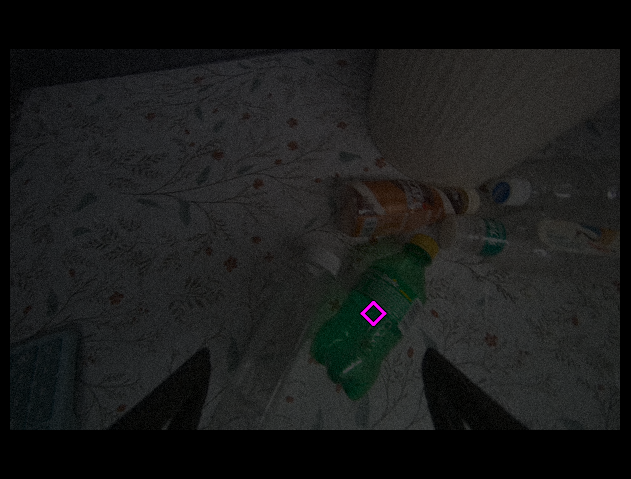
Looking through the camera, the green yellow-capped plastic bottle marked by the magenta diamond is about 0.182 metres away.
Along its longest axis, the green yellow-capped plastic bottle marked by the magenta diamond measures 0.156 metres.
